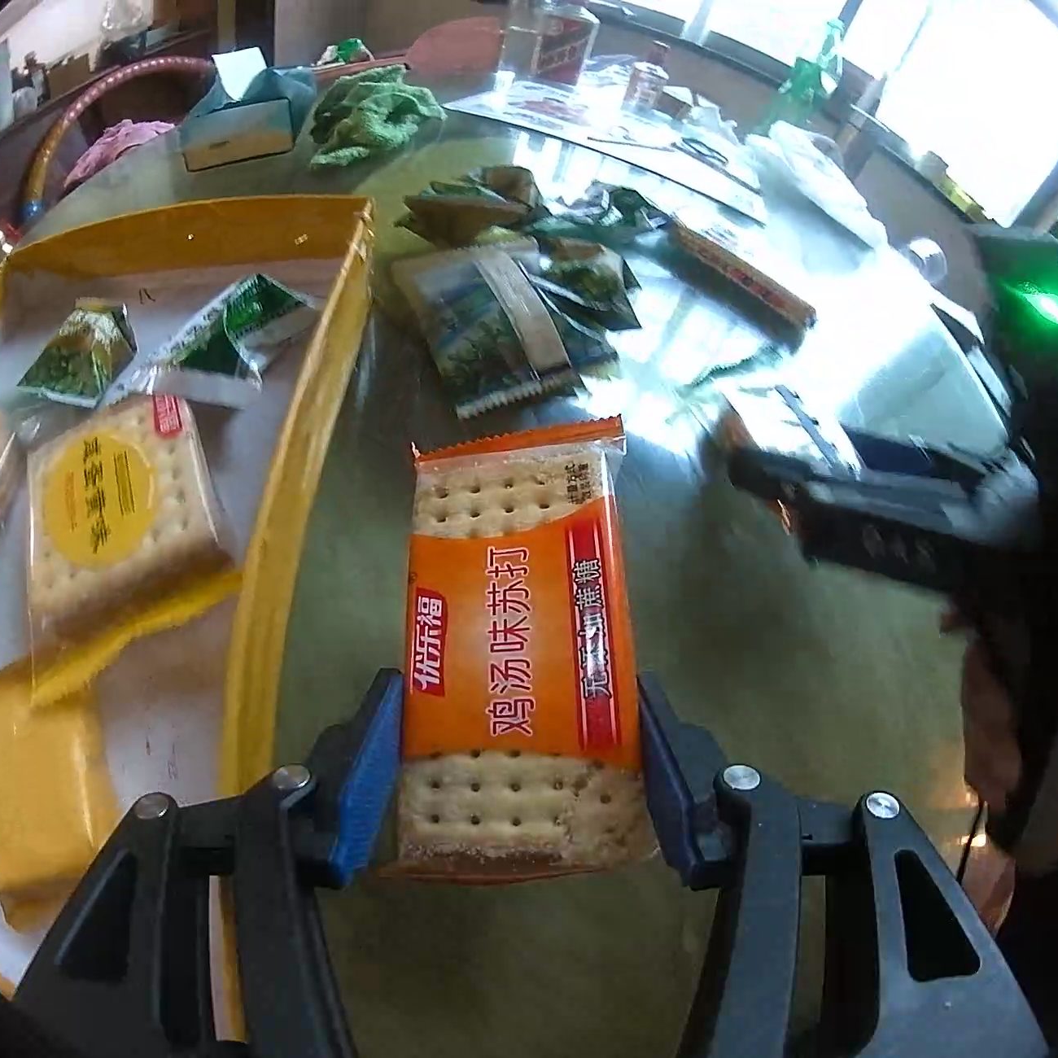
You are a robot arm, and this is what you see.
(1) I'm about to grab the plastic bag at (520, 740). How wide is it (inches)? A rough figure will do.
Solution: Roughly 2 inches
